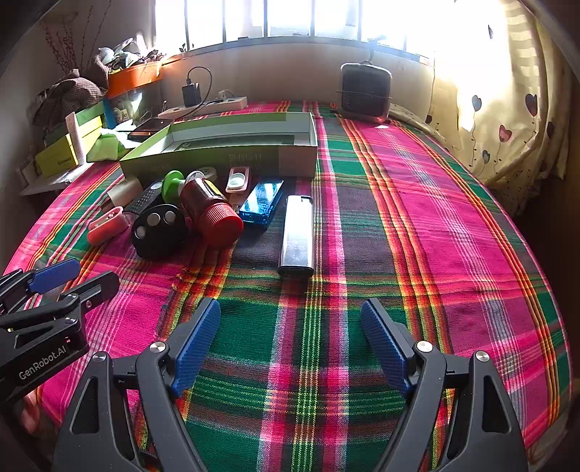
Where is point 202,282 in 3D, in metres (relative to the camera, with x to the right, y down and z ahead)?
(-0.056, 0.025, 0.134)

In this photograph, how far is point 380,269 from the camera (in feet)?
0.463

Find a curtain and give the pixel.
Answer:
(500,109)

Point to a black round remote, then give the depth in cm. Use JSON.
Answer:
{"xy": [158, 232], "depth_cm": 14.3}

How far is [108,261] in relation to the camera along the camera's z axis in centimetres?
14.5

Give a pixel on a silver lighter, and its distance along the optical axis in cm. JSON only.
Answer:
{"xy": [297, 236], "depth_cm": 14.9}

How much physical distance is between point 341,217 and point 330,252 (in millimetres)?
42

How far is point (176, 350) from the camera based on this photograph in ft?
0.223

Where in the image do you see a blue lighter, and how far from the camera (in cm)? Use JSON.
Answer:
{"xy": [263, 201], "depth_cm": 17.1}

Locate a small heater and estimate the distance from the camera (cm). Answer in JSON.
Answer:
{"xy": [364, 92], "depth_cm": 36.9}

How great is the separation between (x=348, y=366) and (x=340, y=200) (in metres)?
0.141

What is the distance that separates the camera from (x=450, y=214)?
18.6 centimetres

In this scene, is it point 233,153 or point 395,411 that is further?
point 233,153

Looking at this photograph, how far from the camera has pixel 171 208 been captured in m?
0.156

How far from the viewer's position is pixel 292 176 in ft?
0.735

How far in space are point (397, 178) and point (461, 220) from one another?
90mm

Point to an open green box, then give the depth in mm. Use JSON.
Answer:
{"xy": [225, 152], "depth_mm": 204}

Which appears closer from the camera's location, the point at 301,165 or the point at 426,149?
the point at 301,165

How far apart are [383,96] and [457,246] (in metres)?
0.375

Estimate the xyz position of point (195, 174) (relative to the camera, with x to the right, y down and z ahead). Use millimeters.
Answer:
(-80, -60, 174)

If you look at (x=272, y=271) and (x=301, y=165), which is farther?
(x=301, y=165)

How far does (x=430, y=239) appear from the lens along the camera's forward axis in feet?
0.523

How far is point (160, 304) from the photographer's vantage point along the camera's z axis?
0.121 m
